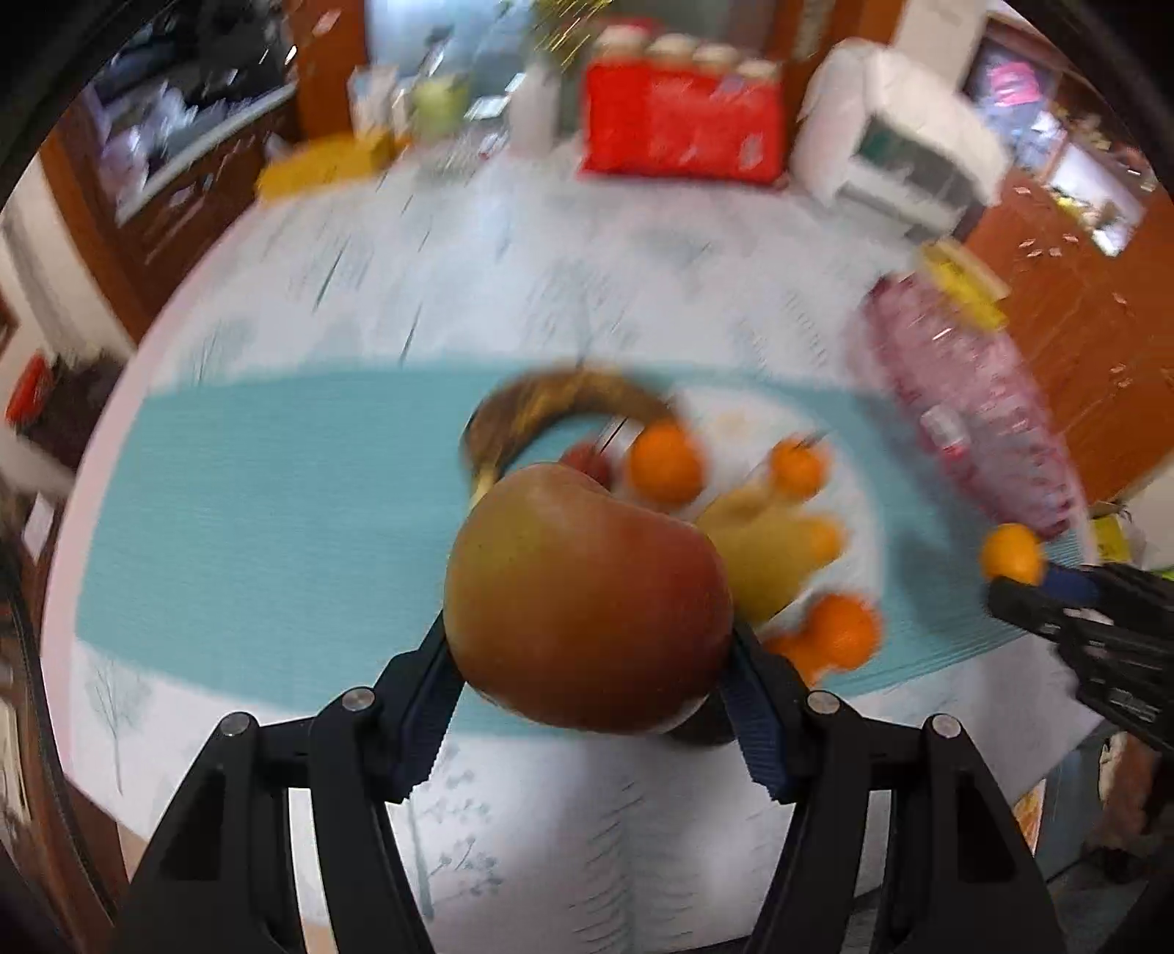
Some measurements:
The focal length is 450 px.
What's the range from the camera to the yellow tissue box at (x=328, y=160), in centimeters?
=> 38.6
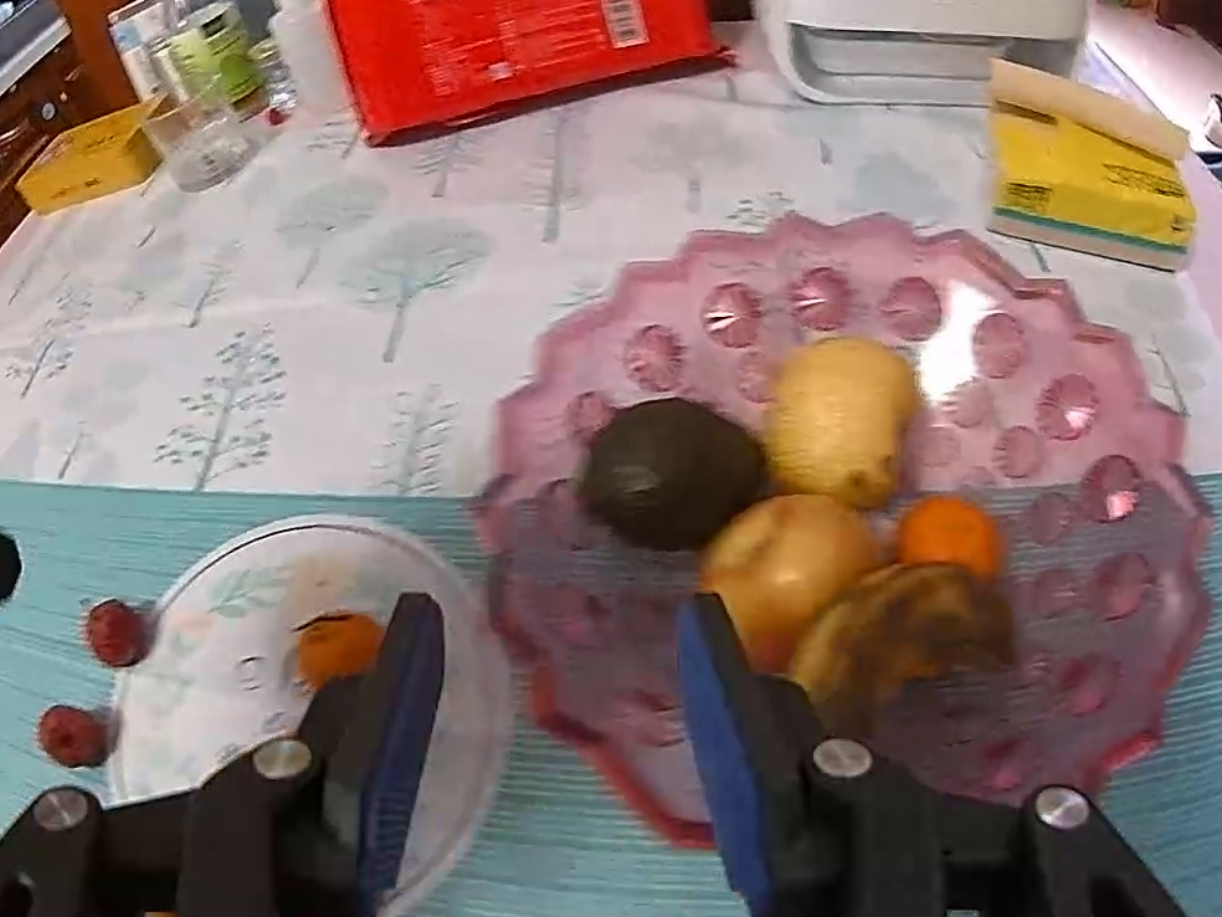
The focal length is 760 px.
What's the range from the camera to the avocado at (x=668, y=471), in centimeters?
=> 26.0
